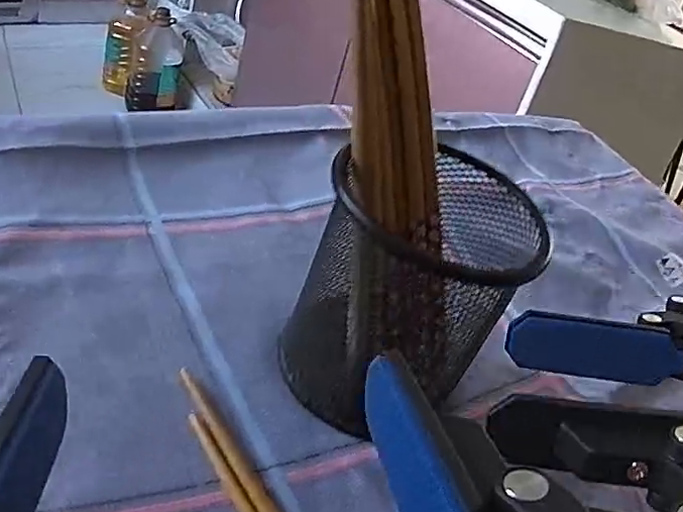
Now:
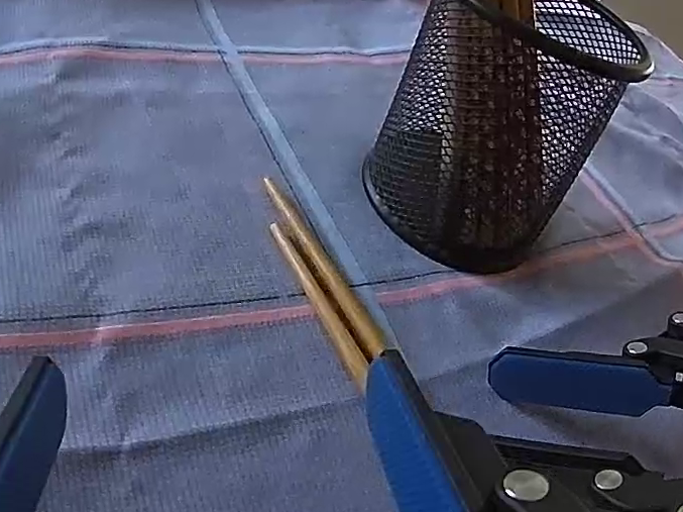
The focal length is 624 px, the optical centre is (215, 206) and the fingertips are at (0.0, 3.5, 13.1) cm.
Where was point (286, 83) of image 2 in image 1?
[207, 255]
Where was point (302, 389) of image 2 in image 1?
out of view
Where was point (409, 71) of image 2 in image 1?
[319, 256]
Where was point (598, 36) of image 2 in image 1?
[502, 216]
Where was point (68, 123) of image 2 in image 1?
[2, 316]
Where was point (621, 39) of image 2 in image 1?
[525, 216]
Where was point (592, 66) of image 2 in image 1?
[488, 280]
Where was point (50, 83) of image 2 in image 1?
out of view
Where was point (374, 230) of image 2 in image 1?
[287, 409]
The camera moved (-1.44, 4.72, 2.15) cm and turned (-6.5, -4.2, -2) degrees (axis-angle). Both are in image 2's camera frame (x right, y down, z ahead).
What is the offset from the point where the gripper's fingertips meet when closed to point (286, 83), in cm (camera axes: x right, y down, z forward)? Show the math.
Match in image 1: (207, 255)
Lens distortion: small
Corrected for the turn = (207, 255) rotated by (6.5, 4.2, 2) degrees = (252, 185)
Disparity in y = 185 - 83 = 102 px
Pixels from centre = 185 - 206 = -21 px
Depth = (focal length × move down - pixels from centre × move ahead) / disparity = (624 × 4.72 - (-21) × 2.15) / 102 = (2945.28 - (-45.15)) / 102 = 2990.43 / 102 = 29.3 cm
Right of the camera = (x - centre x) × depth / focal length = (286 - 215) × 29.3 / 624 = 3.3 cm
Down from the camera = (y - centre y) × depth / focal length = (83 - 206) × 29.3 / 624 = -5.8 cm
Offset = (right, down, depth) - fingertips = (3.3, -5.8, 29.3) - (0.0, 3.5, 13.1) = (3.3, -9.3, 16.2) cm
Between the fingers? no
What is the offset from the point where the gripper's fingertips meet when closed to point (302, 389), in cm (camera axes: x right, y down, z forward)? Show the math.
Match in image 1: out of view, so can't triangulate
Estimated depth ≈ 17.3 cm
Right of the camera ≈ 2.5 cm
Down from the camera ≈ 5.3 cm
Offset = (right, down, depth) - fingertips = (2.5, 5.3, 17.3) - (0.0, 3.5, 13.1) = (2.5, 1.8, 4.2) cm
Between the fingers? no
